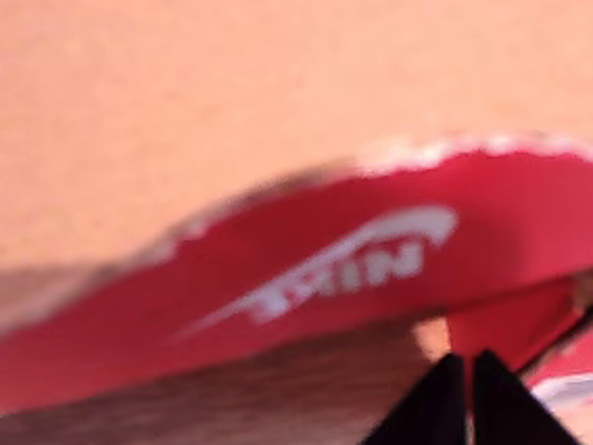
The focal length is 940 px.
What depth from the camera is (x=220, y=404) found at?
0.650 feet

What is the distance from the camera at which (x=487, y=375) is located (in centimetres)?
12.0

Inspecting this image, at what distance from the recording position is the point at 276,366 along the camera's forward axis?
0.202 meters

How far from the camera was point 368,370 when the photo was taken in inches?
8.03
